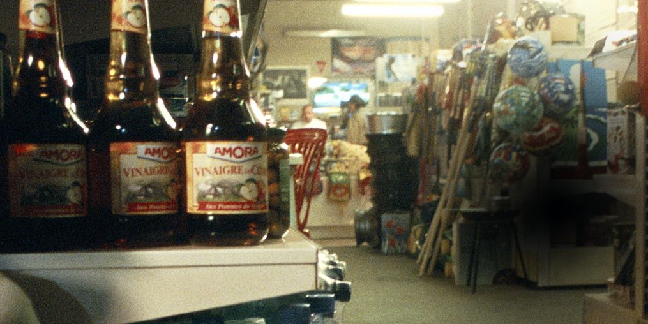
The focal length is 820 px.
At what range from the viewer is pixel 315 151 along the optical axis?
4.97 meters

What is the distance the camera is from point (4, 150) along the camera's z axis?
108 centimetres

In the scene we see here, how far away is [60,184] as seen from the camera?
1.02m

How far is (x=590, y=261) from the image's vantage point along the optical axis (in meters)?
6.57

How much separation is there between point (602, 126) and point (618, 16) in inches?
74.5

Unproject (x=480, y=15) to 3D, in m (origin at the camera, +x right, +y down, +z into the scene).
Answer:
(2.48, -2.32, 12.96)

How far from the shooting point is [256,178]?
1.00 m

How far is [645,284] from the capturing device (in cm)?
349

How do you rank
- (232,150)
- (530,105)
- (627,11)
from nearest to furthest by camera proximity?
(232,150) < (530,105) < (627,11)

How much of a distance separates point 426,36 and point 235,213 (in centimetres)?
1463

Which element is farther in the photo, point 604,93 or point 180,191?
point 604,93

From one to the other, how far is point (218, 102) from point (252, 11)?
1.31 metres

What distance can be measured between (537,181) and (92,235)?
5788 millimetres

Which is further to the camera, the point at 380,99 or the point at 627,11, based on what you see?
the point at 380,99

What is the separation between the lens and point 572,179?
6.48 metres

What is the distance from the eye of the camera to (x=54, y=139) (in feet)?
3.47

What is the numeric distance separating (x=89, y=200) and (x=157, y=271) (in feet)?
0.59

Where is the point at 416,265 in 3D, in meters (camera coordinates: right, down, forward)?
(0.93, 1.04, 8.10)

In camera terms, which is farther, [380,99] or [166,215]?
[380,99]

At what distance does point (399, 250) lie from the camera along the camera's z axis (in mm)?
9210

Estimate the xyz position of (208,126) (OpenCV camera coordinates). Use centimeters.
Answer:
(-15, -5, 105)

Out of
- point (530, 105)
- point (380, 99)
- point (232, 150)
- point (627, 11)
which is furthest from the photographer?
point (380, 99)

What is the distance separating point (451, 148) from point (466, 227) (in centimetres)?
146
